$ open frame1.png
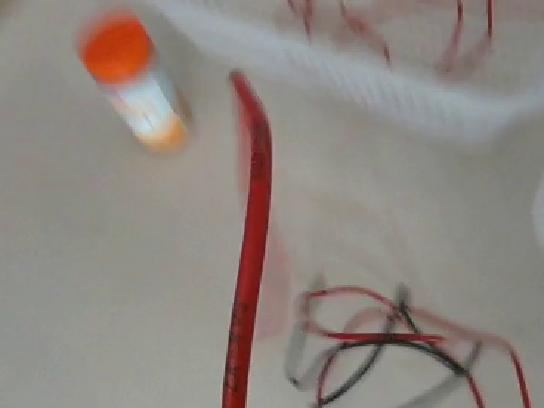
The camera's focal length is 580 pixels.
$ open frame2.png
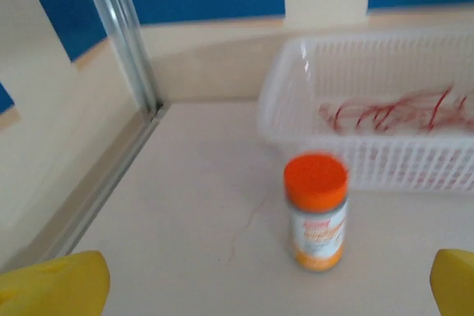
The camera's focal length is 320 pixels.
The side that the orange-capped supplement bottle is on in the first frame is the left.
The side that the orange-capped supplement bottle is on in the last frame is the right.
